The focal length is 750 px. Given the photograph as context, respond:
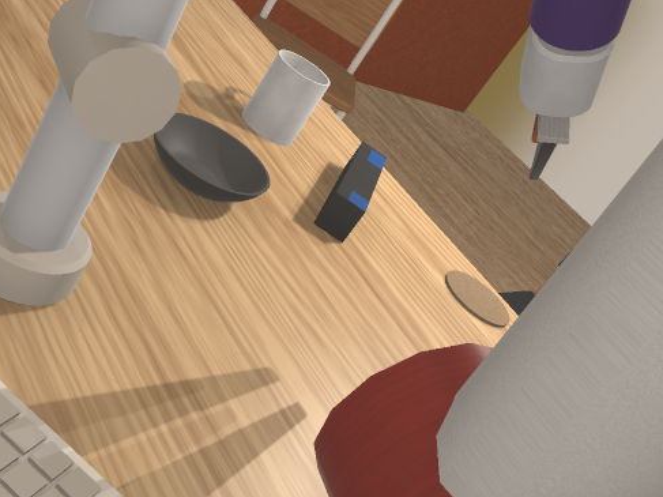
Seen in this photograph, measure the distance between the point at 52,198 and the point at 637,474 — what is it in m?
0.33

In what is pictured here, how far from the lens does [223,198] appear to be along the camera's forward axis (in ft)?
2.16

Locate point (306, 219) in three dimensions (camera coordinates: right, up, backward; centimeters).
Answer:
(-2.6, 3.0, -77.3)

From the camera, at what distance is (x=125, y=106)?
0.39 m

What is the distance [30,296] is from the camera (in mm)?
443

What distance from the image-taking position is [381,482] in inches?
11.45

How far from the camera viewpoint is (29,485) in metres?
0.34

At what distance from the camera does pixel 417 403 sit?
0.986 ft

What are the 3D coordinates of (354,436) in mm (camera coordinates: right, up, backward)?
(9, -77, -308)

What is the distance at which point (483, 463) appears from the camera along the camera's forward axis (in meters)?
0.26

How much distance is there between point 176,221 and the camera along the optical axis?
0.63 m

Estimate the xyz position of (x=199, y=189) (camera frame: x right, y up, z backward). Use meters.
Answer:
(-0.116, 0.051, -0.651)

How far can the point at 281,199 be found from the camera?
77.5 centimetres
